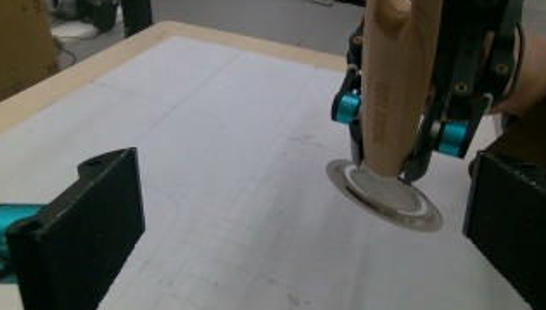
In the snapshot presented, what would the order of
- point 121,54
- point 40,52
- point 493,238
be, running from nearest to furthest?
point 493,238, point 121,54, point 40,52

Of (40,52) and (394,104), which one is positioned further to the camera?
(40,52)

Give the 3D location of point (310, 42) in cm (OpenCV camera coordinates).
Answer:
(23.0, -70.2, 233.1)

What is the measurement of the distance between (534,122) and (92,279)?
28.7cm

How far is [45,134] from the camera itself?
0.39m

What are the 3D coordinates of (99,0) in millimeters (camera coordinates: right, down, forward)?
(-1031, -913, 2175)

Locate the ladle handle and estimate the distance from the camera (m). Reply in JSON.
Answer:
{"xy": [401, 51], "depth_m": 0.123}

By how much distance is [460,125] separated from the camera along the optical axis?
0.18 meters

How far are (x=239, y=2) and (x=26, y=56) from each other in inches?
65.67

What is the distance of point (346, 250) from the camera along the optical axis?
0.31 metres

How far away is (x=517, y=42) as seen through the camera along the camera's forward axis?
0.666 feet

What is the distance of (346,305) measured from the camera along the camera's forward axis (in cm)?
27.0

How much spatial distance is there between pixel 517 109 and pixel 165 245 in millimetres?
274

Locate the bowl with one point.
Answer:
(386,193)

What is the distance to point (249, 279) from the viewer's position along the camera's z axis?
0.28 m

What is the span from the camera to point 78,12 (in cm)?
222.2

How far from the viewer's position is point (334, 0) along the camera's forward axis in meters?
3.01

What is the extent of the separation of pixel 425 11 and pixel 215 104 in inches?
14.73

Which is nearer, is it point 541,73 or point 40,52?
point 541,73
